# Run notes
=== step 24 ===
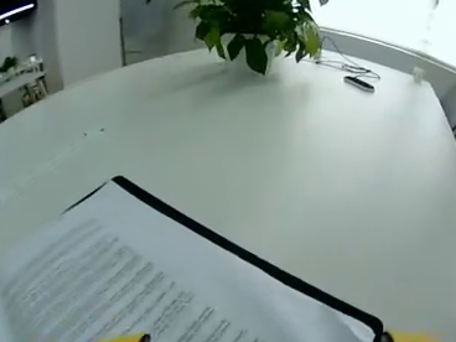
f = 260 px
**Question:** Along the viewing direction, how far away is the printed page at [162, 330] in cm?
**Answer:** 14

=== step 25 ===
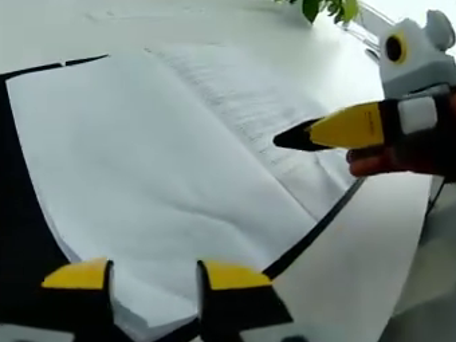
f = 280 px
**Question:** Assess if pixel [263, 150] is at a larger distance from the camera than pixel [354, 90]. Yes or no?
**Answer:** No

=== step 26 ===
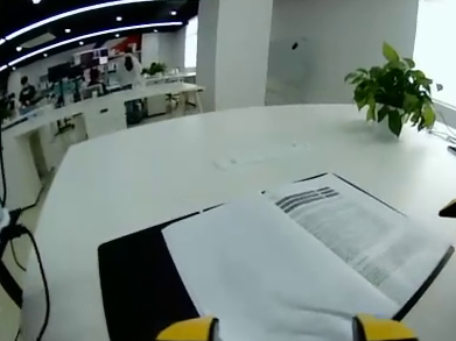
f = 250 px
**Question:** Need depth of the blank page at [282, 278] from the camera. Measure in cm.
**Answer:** 26

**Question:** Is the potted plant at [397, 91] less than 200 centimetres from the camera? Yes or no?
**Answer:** Yes

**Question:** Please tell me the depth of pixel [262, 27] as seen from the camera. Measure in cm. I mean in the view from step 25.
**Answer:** 64

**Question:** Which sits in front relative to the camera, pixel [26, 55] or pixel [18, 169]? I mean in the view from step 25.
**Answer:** pixel [18, 169]

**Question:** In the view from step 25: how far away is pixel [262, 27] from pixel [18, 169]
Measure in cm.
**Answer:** 64

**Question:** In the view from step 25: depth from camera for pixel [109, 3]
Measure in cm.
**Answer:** 47

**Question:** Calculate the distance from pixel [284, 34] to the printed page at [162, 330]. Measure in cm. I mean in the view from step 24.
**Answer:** 63

